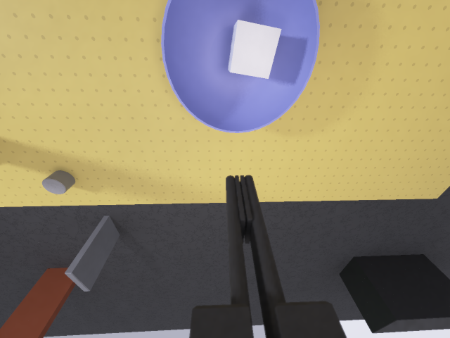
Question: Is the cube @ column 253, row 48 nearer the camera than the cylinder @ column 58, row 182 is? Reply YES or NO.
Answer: YES

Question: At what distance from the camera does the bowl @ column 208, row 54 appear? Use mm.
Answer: 246 mm

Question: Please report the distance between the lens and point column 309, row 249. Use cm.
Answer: 181.9 cm

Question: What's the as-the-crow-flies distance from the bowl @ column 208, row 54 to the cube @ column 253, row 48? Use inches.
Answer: 3.0 in

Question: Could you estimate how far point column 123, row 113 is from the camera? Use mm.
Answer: 291 mm

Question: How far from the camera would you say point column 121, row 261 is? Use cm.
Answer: 179.4 cm

